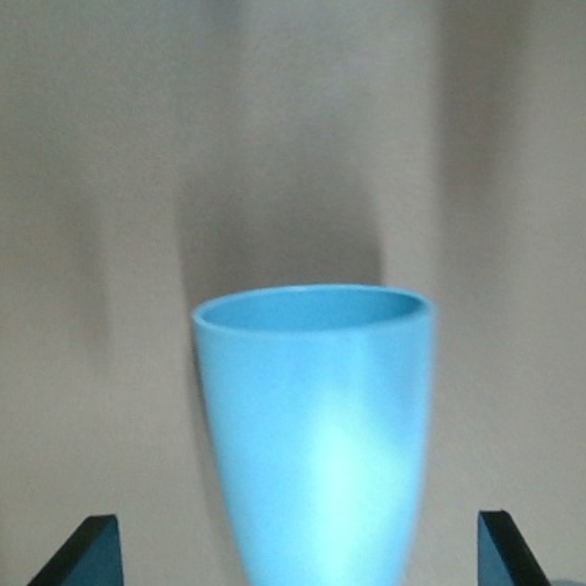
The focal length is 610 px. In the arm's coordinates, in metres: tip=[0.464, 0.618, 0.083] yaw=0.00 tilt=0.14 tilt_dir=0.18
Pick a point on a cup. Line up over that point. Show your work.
Cup: at (312, 450)
Going straight down, the gripper lands at: (293, 484)
Gap right in the image ≈ 0.006 m
Gap up in the image ≈ 0.011 m
Image right, in the arm's axes = (cos(yaw), sin(yaw)) = (cos(0.00), sin(0.00)) = (1.000, 0.000)
Image up, in the arm's axes = (-sin(yaw), cos(yaw)) = (0.000, 1.000)
Move = gap right * image right + gap up * image up = 0.006 * (1.000, 0.000) + 0.011 * (0.000, 1.000) = (0.006, 0.011) m
Goal = tip + move = (0.464, 0.618) + (0.006, 0.011) = (0.470, 0.629) m
Length of the move = sqrt(0.006^2 + 0.011^2) = 0.013 m
Lined up already (within 0.02 m)? 0.013 < 0.02, so yes
